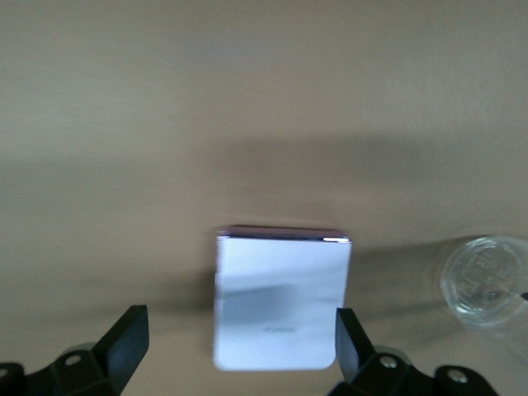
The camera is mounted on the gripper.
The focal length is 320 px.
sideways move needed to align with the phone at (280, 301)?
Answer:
right: 20 millimetres
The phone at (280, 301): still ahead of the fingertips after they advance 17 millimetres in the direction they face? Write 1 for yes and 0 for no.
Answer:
1
